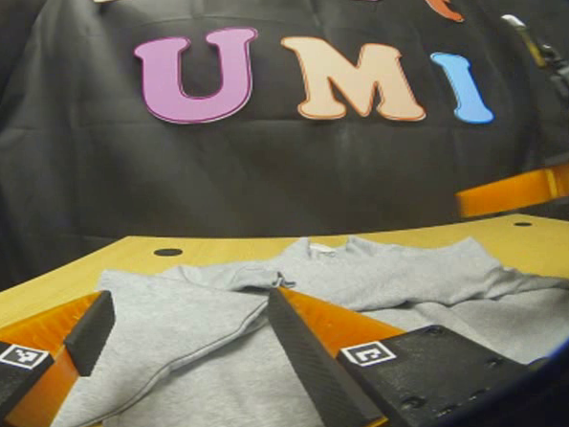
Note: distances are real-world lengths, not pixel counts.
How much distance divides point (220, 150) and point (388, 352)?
612mm

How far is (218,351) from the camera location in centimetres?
18.1

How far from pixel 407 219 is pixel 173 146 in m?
0.605

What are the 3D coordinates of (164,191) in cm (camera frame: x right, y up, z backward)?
(-25.7, 5.3, -62.3)

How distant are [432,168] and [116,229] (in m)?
0.802

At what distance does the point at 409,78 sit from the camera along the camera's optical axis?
0.714 meters

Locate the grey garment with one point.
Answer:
(346, 283)

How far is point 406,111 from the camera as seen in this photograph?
2.351ft

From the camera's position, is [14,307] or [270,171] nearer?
[14,307]

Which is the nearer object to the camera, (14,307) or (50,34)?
(14,307)

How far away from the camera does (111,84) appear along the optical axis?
56.3 centimetres

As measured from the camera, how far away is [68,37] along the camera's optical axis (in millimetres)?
517

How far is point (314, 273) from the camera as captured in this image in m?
0.344

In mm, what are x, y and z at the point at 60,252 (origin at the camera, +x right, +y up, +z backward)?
(-505, -121, -566)

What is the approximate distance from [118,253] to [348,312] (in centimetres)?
48.2

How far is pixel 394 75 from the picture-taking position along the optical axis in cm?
70.3

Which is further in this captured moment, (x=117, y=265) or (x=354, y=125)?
(x=354, y=125)

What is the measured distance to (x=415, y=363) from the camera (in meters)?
0.074
